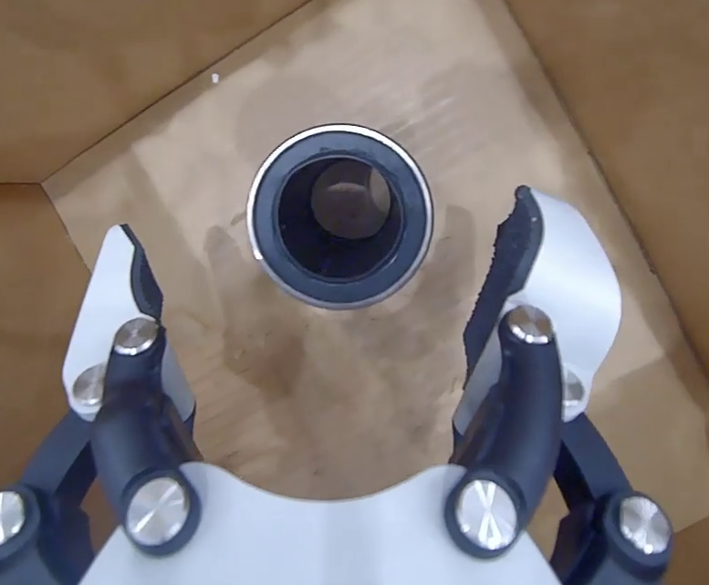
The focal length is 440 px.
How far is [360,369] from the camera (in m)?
0.202

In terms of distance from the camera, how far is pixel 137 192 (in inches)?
7.35

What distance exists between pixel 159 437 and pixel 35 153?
0.490 ft

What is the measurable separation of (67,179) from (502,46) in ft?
0.654

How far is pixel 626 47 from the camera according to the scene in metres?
0.111

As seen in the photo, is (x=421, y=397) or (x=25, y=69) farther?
(x=421, y=397)

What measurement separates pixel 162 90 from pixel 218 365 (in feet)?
0.405

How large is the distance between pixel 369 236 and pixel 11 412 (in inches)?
5.42

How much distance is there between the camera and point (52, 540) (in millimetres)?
74

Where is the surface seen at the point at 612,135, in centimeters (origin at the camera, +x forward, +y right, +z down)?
(14.8, 9.3, -5.6)

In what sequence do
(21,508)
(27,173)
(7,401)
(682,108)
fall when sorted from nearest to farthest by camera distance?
(21,508) < (682,108) < (7,401) < (27,173)

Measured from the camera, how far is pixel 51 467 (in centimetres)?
8.2

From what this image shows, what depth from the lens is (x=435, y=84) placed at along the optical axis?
6.57 inches

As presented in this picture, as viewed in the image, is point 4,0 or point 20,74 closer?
point 4,0

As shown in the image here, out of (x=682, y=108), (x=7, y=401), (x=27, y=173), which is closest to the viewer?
(x=682, y=108)

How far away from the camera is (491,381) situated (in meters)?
0.084

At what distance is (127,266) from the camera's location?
0.097 m

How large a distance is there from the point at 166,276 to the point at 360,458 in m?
0.121

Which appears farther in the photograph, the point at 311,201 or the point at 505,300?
the point at 311,201

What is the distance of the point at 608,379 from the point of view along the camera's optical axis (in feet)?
0.637

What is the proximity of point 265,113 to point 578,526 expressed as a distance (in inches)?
6.62

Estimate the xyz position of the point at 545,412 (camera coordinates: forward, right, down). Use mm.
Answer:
(75, 31, 19)

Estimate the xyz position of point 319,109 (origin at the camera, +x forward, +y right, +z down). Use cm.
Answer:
(17.3, -1.5, -7.6)
